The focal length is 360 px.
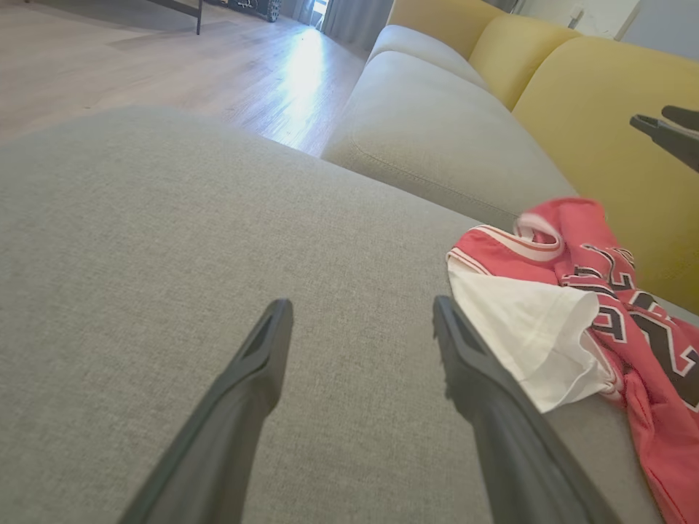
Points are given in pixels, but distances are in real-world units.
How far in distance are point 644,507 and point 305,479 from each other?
0.198 m

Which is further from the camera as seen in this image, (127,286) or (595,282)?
(595,282)

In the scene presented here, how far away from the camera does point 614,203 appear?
730 mm

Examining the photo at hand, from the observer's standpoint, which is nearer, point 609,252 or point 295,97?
point 609,252

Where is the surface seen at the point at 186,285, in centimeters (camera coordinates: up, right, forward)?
(-1.4, -9.3, 20.6)

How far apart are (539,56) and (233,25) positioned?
6.134 feet

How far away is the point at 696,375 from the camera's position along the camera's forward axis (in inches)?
9.01

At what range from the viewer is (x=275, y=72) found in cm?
184.9

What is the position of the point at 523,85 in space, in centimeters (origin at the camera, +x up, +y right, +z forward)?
(73.1, 72.1, 146.0)

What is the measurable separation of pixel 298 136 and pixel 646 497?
1.362 m

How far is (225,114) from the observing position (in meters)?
1.281

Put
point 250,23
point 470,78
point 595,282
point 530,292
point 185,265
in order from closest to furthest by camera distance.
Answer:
1. point 185,265
2. point 530,292
3. point 595,282
4. point 470,78
5. point 250,23

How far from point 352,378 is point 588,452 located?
152 millimetres

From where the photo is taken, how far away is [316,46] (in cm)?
266.6

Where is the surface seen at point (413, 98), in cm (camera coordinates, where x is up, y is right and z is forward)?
(37.5, 14.8, 82.5)

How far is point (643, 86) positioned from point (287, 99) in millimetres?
1304

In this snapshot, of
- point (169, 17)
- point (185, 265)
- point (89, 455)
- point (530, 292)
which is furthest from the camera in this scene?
point (169, 17)

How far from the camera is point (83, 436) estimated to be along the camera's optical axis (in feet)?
0.454

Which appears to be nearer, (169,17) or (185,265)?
(185,265)

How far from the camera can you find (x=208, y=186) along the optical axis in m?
0.287

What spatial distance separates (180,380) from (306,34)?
10.750 ft

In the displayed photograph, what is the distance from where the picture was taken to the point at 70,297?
180 millimetres

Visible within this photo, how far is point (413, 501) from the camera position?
0.510 feet
